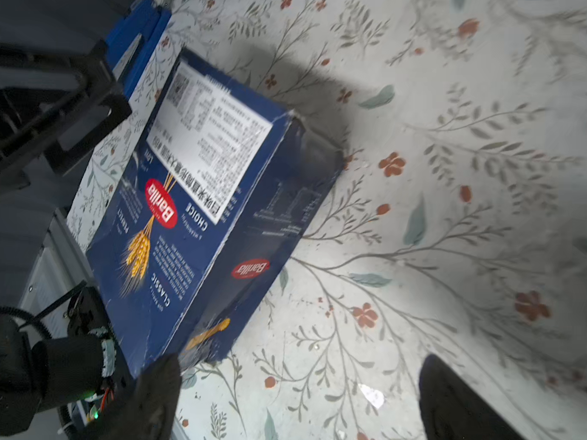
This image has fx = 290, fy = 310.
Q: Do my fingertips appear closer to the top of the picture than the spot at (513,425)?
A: yes
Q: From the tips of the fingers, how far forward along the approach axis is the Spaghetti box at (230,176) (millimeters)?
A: 100
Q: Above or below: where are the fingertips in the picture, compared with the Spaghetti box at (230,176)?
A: below
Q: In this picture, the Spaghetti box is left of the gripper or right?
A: left
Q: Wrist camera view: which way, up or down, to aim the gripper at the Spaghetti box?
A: up
